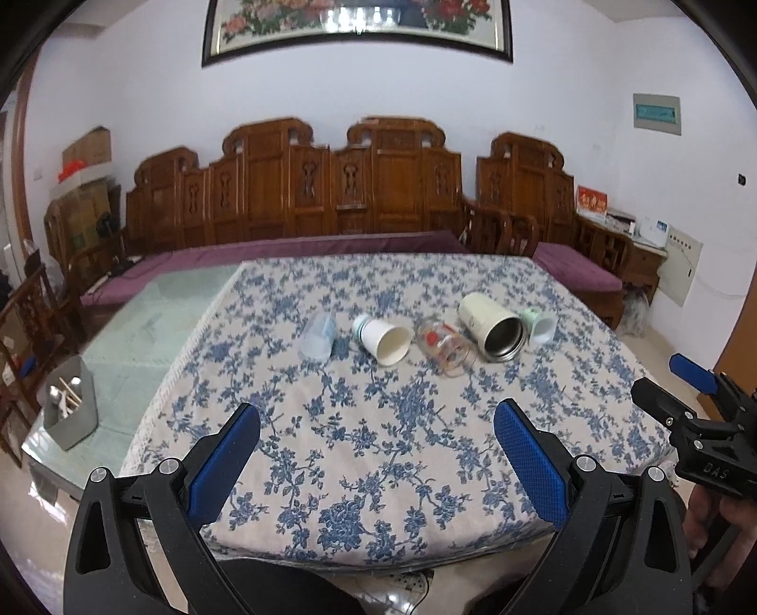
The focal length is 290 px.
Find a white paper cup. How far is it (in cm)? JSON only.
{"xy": [387, 340], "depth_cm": 46.2}
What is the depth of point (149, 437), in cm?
31.2
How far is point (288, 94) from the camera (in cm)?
116.4
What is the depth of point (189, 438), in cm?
32.7
